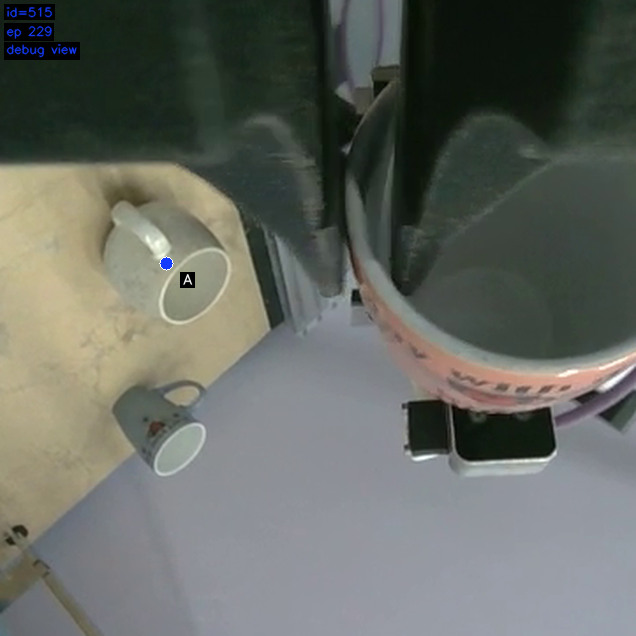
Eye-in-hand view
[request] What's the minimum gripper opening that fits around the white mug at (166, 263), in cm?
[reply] 11.0
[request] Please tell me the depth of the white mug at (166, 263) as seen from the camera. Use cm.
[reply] 56.4
